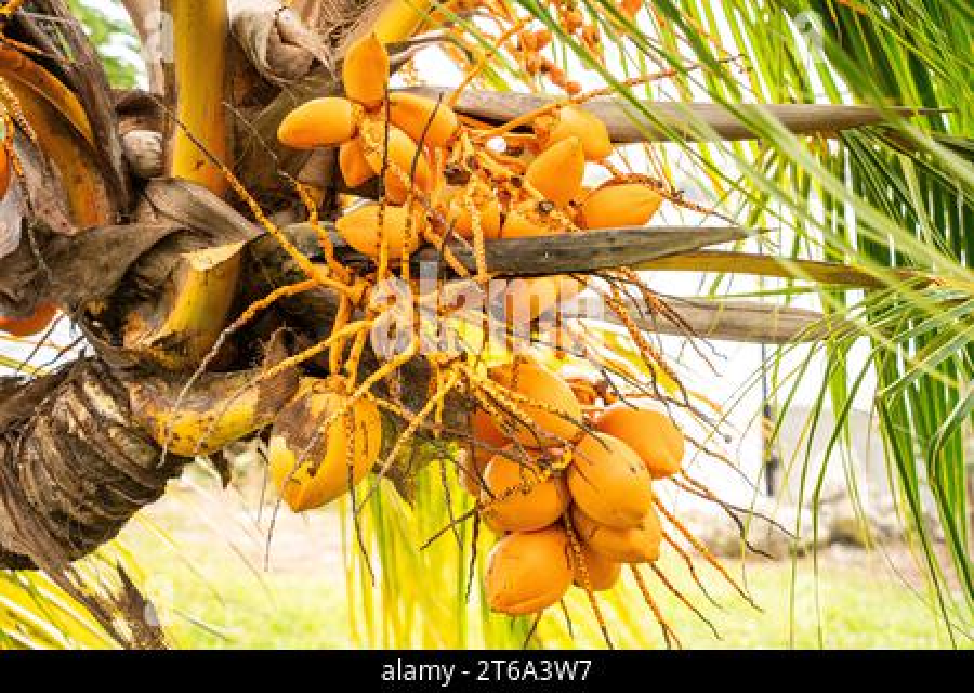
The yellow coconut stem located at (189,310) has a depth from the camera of 346 cm.
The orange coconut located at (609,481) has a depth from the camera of 329 cm.
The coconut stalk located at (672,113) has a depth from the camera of 338 cm.
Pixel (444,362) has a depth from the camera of 323 cm.
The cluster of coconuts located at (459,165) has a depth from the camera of 330 cm.
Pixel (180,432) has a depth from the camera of 348 cm.
